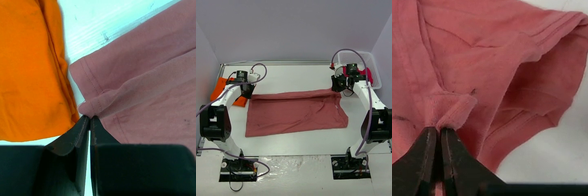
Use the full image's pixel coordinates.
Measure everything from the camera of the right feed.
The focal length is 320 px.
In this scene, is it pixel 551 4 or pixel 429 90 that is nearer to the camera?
pixel 429 90

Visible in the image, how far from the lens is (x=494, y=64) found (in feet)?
0.827

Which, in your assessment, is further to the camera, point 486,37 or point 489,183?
point 486,37

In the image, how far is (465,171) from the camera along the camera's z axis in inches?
3.55

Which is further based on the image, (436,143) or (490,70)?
(490,70)

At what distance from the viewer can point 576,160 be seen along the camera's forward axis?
303 millimetres

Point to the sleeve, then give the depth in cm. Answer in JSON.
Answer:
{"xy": [546, 66], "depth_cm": 28.0}

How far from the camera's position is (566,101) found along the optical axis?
281 millimetres

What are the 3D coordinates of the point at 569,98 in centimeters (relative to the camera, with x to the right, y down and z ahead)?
(6.6, 0.0, 28.1)

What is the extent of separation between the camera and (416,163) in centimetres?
9.5

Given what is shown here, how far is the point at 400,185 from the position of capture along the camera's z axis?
7.7 centimetres

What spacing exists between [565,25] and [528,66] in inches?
1.74

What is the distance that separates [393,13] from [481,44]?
3.05 inches

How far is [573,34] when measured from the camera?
274mm

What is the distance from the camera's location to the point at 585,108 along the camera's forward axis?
29.6cm

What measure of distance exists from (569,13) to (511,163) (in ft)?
0.451

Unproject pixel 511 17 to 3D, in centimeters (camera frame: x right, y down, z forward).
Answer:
(1.7, -6.7, 26.6)

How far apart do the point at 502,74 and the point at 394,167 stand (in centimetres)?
15.9
